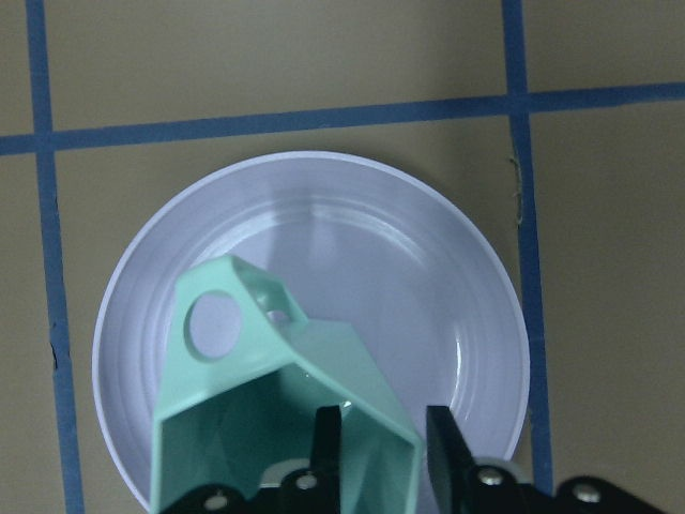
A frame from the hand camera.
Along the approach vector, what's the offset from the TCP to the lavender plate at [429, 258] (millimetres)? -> 86 millimetres.
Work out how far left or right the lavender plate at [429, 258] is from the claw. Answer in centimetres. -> Right by 2.8 centimetres.
